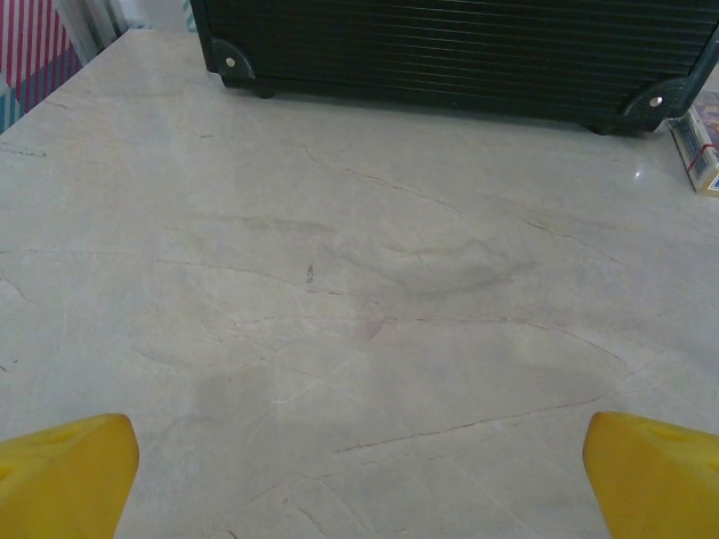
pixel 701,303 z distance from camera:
19.6 cm
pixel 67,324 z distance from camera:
18.8 cm
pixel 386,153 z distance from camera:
27.1 cm
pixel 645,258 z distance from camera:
21.5 cm
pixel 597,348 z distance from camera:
18.1 cm
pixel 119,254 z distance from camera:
21.5 cm
